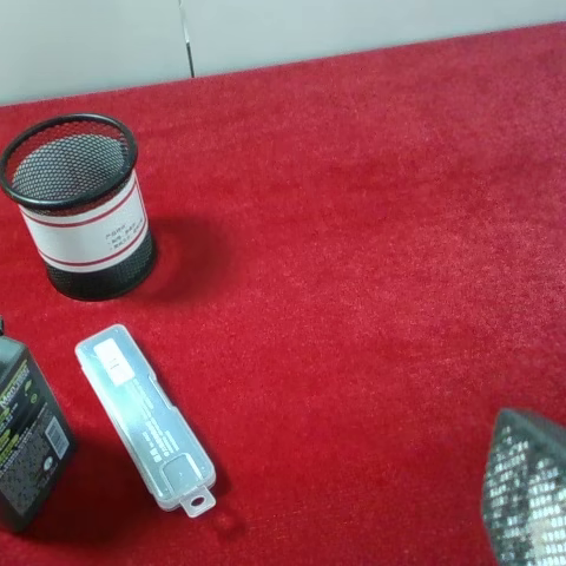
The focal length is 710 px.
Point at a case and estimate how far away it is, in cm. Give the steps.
Location: (144, 415)
Endpoints: (121, 439), (178, 408)
Size in the image = √((178 − 121)² + (439 − 408)²) = 65 px
Real size ≈ 3.7 cm
Depth = focal length × real size / size in the image = 710 × 3.7 / 65 = 40.4 cm
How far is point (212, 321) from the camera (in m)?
0.468
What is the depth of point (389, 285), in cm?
46.7
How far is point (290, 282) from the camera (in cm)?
48.1
